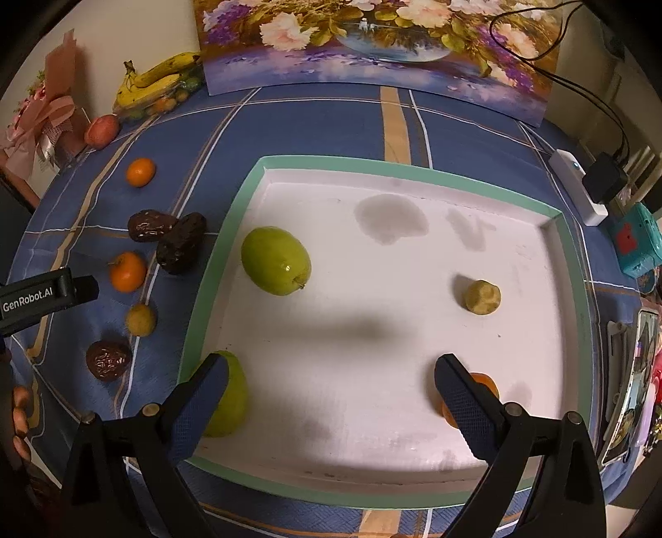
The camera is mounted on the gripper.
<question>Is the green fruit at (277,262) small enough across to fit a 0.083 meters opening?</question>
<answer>yes</answer>
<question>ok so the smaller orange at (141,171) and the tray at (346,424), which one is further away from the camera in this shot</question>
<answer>smaller orange</answer>
